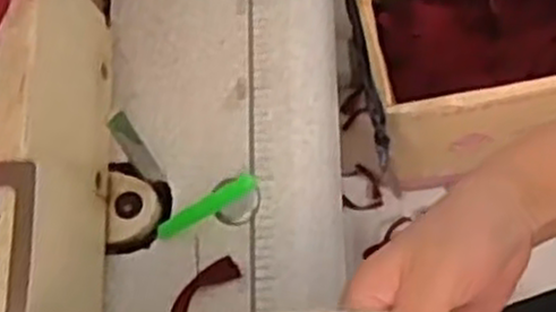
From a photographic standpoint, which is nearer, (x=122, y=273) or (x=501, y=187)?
(x=501, y=187)

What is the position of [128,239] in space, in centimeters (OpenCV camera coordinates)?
(-7.3, 4.1, 43.3)

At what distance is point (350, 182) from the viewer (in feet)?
3.888

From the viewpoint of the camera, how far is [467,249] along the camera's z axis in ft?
1.140

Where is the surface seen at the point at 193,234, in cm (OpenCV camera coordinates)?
(-4.1, 4.0, 43.1)

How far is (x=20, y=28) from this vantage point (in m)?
0.371

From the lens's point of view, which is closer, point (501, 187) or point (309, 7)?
point (501, 187)

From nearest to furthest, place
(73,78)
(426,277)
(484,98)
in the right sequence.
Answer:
(426,277)
(73,78)
(484,98)

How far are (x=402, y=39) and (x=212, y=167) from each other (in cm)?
71.4

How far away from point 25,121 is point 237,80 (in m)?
0.130

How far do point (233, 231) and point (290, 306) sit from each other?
0.158 feet

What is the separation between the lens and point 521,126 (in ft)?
3.005

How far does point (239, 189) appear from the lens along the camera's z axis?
0.399 m

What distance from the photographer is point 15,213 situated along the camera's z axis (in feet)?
1.120

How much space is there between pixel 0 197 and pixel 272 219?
0.441ft

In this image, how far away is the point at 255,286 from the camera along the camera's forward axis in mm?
417

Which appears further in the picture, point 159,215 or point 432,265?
point 159,215

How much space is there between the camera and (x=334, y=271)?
43.2 centimetres

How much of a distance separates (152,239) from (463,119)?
0.512 m

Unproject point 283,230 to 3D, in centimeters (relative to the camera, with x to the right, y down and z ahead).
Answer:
(0.4, 3.8, 42.7)

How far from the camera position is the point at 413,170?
1074mm

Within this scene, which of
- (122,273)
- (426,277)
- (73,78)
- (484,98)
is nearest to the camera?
(426,277)

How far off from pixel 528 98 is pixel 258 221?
0.498 m
